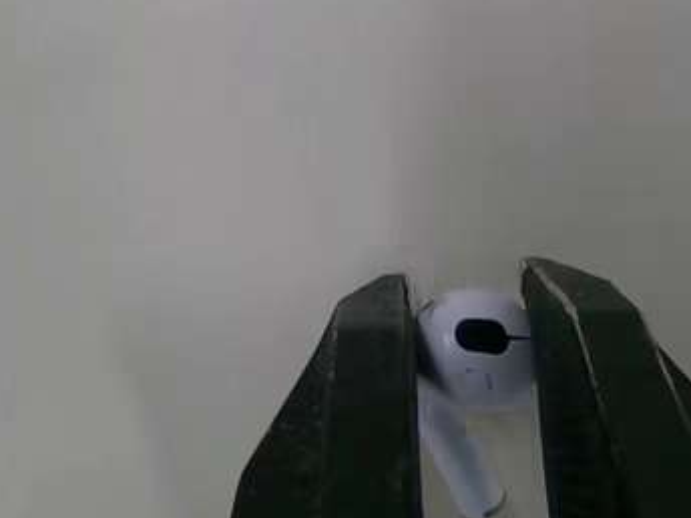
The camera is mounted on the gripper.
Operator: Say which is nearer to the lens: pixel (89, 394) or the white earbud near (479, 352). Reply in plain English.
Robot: Pretty sure it's the white earbud near (479, 352).
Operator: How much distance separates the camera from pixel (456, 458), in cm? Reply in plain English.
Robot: It's 11.0 centimeters away.
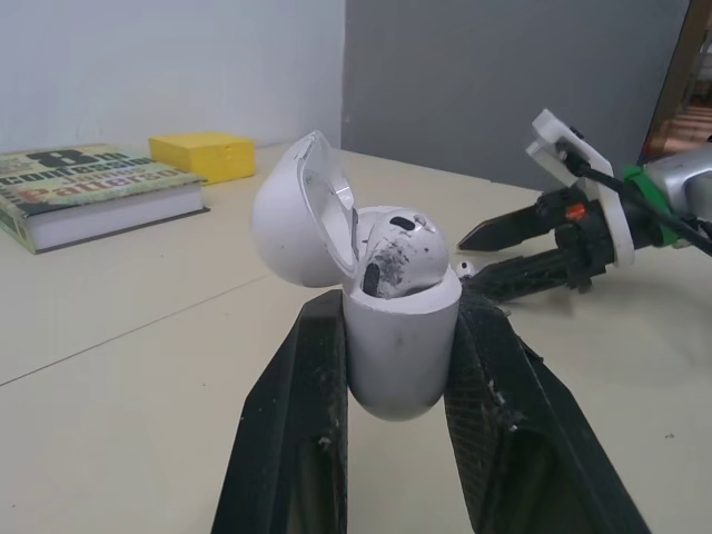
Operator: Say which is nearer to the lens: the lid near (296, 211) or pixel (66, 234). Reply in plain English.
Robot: Pretty sure it's the lid near (296, 211).
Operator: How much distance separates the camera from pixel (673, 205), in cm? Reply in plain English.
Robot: It's 26.9 centimeters away.
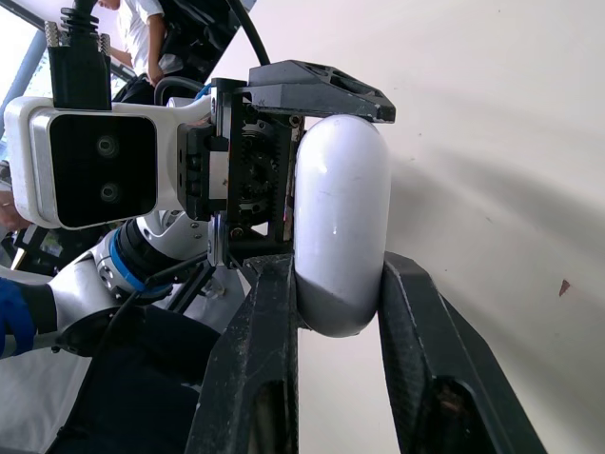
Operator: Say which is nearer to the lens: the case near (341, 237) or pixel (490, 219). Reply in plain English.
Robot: Pretty sure it's the case near (341, 237).
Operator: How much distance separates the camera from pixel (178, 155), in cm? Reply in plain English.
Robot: It's 16.3 centimeters away.
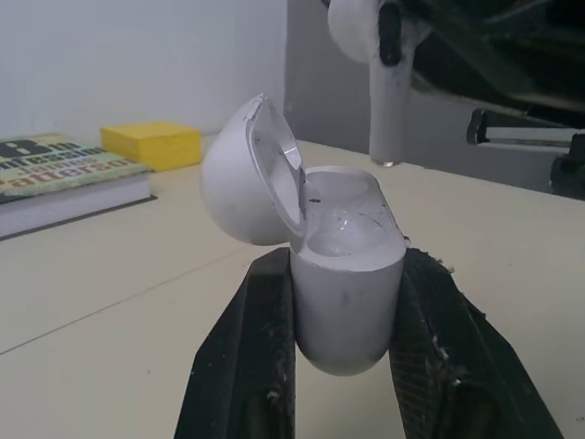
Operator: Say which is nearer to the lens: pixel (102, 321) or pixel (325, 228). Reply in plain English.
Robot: Pretty sure it's pixel (325, 228).
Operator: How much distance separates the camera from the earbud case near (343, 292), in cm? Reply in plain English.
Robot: It's 7.1 centimeters away.
